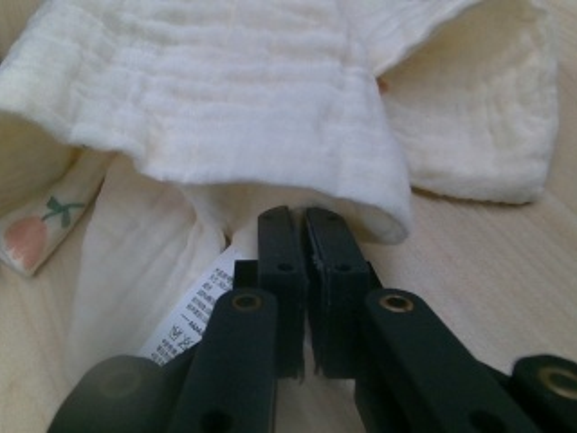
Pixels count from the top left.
From where this photo was taken, how far away is the surface at (x=60, y=327)?

The z-distance from the camera to the surface at (x=60, y=327) is 11.5 cm.

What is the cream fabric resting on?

The cream fabric is resting on a light wood-look surface.

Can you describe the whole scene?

A crumpled, cream-coloured cloth with a crinkled texture lies on a pale wood-look surface. A white printed tag and a patch with a pinkish printed motif and green leaves can be seen at the left. The black jaws of a gripper reach in from the bottom of the view.

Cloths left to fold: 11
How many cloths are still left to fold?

11 cloths

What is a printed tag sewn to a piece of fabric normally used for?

It normally gives information about the item, such as its material and how to wash it.

What's the depth to the label at (x=192, y=313)?

The label at (x=192, y=313) lies at roughly 9.1 cm from the camera.

